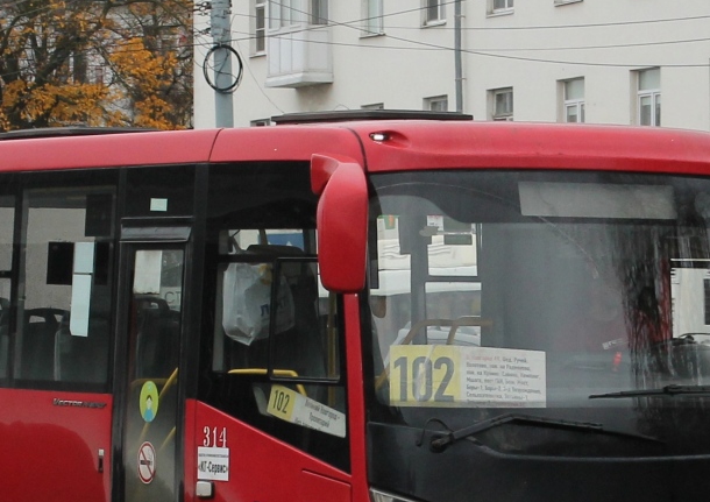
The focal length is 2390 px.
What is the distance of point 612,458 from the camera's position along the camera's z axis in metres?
9.33

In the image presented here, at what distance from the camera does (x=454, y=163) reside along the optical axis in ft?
31.3

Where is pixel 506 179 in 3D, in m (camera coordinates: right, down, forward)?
(0.60, -0.28, 9.58)

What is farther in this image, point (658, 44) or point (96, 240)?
point (658, 44)

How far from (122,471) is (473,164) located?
7.44 feet

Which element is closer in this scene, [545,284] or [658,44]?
[545,284]

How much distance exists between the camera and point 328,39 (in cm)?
5596

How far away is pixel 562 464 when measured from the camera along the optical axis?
926cm

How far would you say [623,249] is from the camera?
9.63m

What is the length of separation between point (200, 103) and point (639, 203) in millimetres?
52083

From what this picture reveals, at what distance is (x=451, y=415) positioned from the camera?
929 cm

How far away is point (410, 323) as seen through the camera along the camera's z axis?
9383 millimetres

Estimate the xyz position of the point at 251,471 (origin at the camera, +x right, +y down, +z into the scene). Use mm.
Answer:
(-426, 909, 9868)

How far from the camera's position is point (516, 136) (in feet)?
31.7

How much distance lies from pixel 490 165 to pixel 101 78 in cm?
5641

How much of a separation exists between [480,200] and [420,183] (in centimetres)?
25

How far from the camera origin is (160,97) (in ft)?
217

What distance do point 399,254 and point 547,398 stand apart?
811 millimetres

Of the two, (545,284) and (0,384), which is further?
(0,384)

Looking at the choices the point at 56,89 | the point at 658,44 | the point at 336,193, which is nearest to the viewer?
the point at 336,193

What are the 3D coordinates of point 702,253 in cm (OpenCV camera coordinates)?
(141, 1, 981)

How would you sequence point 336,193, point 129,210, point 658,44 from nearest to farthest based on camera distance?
point 336,193 < point 129,210 < point 658,44

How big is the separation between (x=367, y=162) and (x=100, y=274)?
1977 mm
